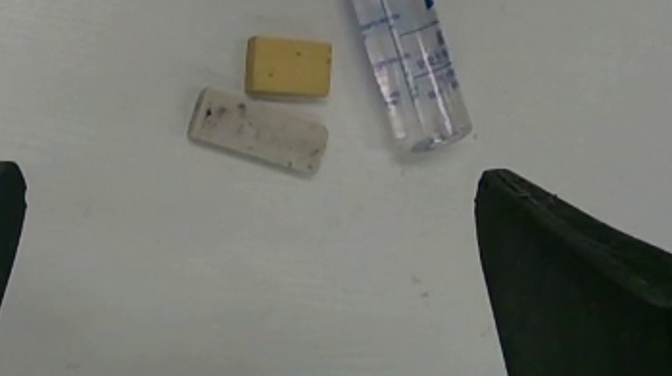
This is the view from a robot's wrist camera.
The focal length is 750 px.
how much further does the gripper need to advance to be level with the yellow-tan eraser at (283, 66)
About 11.6 centimetres.
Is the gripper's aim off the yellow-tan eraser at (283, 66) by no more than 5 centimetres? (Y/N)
N.
